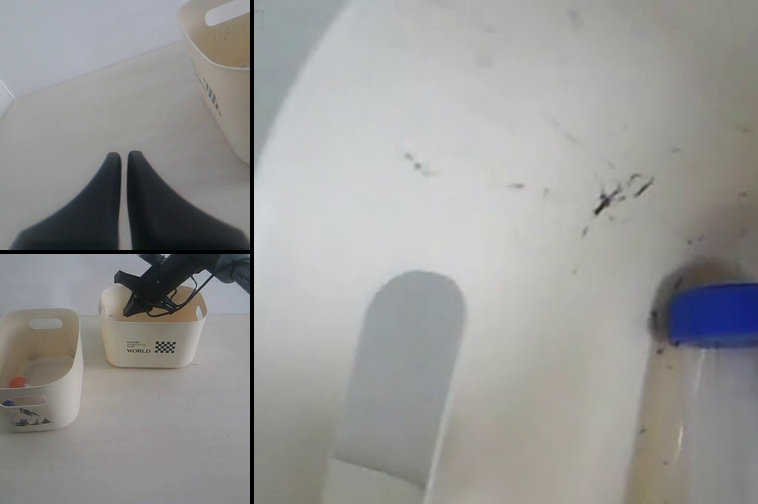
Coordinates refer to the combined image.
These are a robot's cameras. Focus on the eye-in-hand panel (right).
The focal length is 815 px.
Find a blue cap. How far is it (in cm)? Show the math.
Pixel: (731, 314)
Opposite edges: (734, 284), (734, 345)
Apparent size = 345 − 284 = 61 px
Physical size ≈ 1.7 cm
Distance = focal length × physical size / apparent size = 815 × 1.7 / 61 = 22.7 cm
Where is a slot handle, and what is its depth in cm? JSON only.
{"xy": [382, 456], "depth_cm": 31.3}
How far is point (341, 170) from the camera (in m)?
0.136
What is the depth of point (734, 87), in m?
0.150
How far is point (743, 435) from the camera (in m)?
0.228
